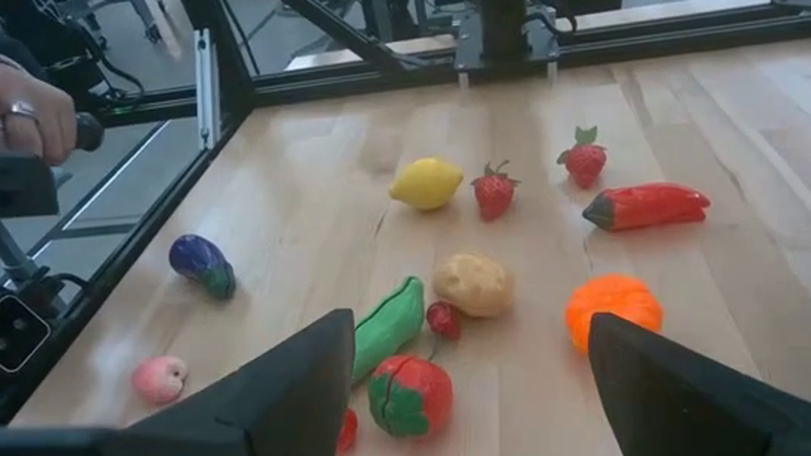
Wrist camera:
Operator: Which side of the lemon, right or left from the camera's view, can a gripper come in from sideways with no risk of bumping the orange seen at x=615, y=293?
Robot: left
Operator: Which of the red pepper seen at x=659, y=204 or the orange seen at x=615, y=293 survives longer if the picture is cropped upward from its bottom?
Robot: the red pepper
Operator: If this photo were printed on clear film and viewed from the back, would the lemon be on the right or left of the orange seen at x=615, y=293?
Robot: right
Operator: Moving your eyes upward from the bottom of the picture, which do you hit first: the purple eggplant or the lemon?
Robot: the purple eggplant
Operator: To push the purple eggplant away from the green pea pod, which side of the purple eggplant does my hand go on, right or left, from the camera's view?
Robot: right
Operator: In the camera image, which way should you not move to go from the red pepper seen at x=659, y=204 toward the purple eggplant, left or right?
Robot: right
